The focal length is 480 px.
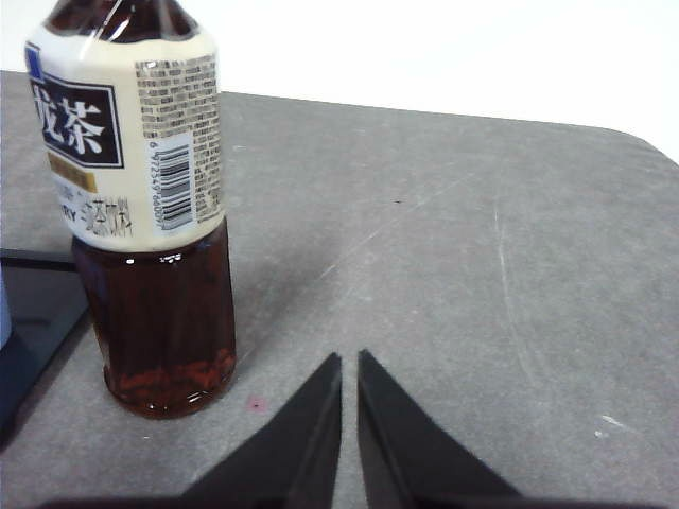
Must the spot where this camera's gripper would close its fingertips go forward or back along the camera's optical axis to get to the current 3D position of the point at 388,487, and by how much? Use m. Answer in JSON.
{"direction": "back", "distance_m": 0.043}

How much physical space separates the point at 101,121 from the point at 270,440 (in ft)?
0.40

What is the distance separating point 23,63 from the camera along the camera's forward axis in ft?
2.11

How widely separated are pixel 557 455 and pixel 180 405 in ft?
0.61

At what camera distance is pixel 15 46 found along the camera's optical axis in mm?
632

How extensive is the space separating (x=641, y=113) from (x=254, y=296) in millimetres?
652

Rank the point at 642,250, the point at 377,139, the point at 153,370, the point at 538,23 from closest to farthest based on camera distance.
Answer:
1. the point at 153,370
2. the point at 642,250
3. the point at 377,139
4. the point at 538,23

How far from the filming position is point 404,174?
0.50 meters

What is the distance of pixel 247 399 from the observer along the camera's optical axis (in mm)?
249

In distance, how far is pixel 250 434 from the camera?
23.3 centimetres

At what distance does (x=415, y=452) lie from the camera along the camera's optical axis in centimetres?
7.6

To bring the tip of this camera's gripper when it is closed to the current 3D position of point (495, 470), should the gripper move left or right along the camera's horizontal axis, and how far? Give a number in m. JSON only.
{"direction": "right", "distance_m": 0.070}

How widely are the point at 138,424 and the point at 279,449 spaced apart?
0.18m

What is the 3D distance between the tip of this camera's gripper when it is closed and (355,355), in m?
0.16

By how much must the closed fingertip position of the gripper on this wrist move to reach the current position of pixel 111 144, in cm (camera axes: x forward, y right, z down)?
(3.3, -7.8, -6.5)

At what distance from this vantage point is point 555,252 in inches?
15.86

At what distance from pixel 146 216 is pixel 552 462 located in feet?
0.71

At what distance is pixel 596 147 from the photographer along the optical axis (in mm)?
640

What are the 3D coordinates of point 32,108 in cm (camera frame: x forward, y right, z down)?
(54.5, -35.9, -16.4)

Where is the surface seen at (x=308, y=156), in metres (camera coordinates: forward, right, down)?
(0.516, -0.043, -0.104)

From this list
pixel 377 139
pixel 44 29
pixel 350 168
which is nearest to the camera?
pixel 44 29

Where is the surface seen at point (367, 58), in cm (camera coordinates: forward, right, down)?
(64.8, 2.7, -26.3)

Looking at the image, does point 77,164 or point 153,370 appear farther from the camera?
point 153,370

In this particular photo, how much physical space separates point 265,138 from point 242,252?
22.9 cm

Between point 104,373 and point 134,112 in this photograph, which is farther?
point 104,373

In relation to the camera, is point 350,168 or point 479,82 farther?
point 479,82

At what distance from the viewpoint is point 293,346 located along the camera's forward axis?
0.28 metres
